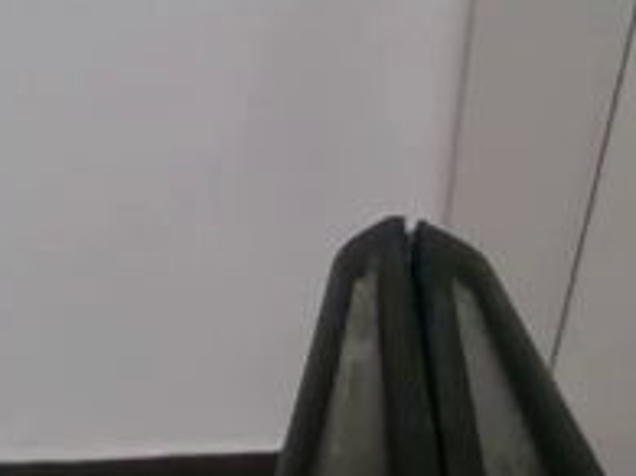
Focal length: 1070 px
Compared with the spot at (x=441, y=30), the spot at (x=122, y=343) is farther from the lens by 19.9 cm.
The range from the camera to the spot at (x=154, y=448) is 115.9 cm.
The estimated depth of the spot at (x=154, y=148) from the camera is 91.0 cm.
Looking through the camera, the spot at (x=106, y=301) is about 101.6 cm away.
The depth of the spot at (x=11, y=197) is 93.0 cm.
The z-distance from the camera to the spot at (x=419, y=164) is 94.1 cm.
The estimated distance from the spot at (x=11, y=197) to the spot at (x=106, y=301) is 14.3 cm.
